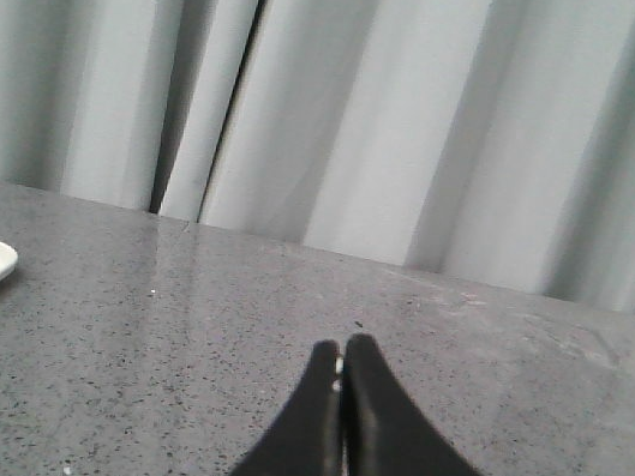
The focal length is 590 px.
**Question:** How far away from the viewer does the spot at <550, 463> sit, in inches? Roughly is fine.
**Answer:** 14 in

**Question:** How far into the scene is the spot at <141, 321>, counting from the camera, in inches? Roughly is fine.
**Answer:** 16 in

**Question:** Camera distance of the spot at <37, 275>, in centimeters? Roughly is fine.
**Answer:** 43 cm

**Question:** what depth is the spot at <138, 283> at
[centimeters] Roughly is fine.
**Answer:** 45 cm

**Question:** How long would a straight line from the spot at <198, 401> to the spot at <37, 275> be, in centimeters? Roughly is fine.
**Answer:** 18 cm

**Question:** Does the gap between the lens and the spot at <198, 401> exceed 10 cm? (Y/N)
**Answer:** Y

